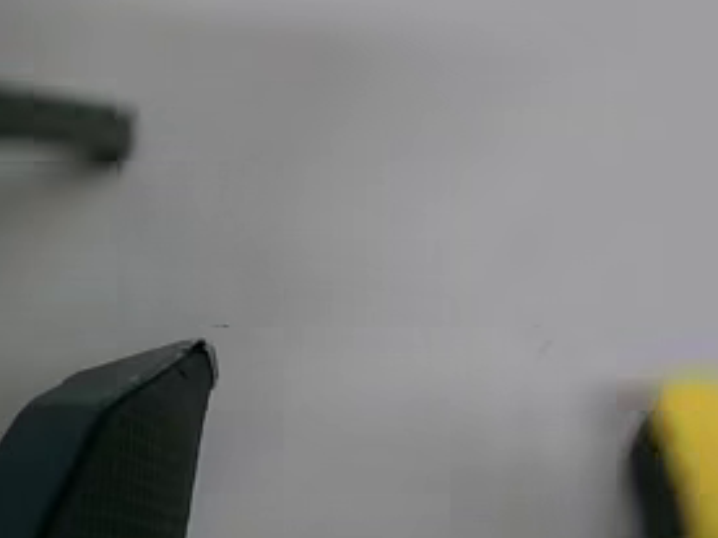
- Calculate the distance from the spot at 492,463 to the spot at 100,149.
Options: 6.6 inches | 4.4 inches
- 4.4 inches
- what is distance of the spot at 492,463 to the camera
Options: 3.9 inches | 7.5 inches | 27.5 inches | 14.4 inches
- 7.5 inches
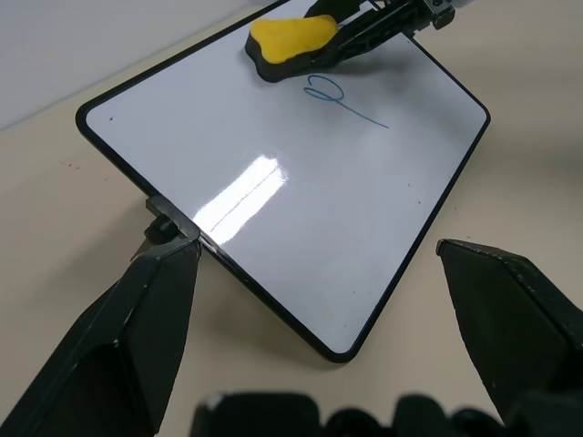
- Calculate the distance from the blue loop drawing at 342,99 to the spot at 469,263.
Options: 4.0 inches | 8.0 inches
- 8.0 inches
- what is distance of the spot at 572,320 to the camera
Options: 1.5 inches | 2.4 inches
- 2.4 inches
